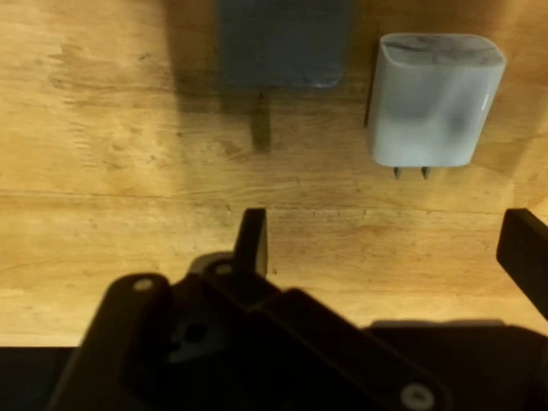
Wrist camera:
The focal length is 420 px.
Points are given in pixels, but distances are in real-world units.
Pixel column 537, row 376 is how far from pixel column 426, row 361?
About 2.0 cm.

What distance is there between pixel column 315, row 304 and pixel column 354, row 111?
About 10.9 cm.

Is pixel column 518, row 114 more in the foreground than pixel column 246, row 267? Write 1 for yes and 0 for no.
0

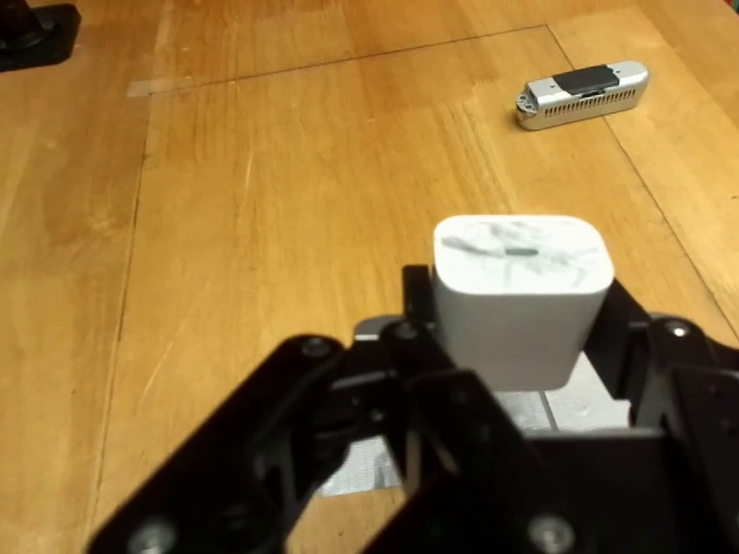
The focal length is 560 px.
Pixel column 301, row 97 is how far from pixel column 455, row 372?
About 35.3 cm.

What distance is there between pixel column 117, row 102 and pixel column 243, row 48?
About 10.4 cm.

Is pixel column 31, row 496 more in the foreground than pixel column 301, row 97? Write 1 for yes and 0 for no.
1

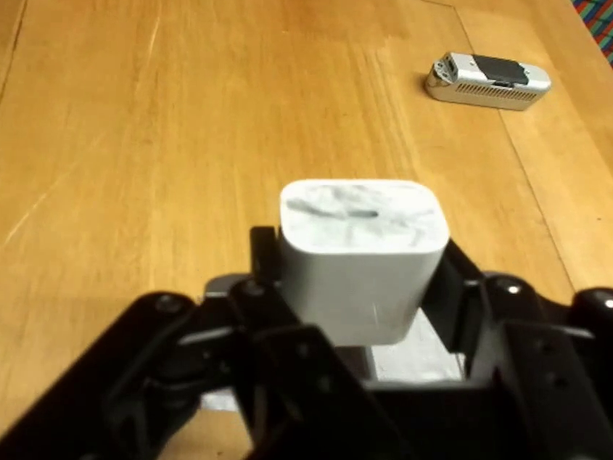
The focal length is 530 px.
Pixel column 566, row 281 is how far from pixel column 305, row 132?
About 16.9 cm.

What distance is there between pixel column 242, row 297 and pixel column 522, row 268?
About 22.9 cm.

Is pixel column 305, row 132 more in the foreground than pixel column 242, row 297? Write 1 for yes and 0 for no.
0

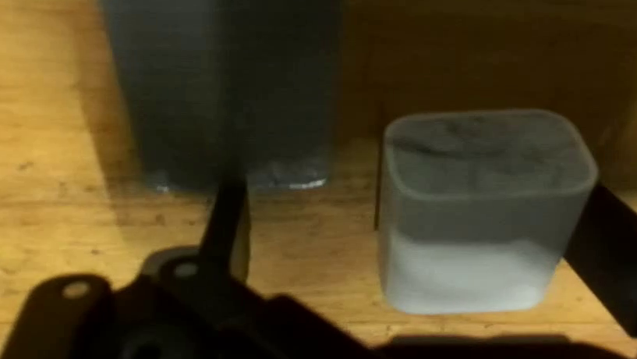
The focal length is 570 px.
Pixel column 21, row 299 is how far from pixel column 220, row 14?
About 12.4 cm.

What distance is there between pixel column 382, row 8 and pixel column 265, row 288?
About 9.9 cm.

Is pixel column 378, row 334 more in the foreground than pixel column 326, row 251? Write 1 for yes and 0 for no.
0

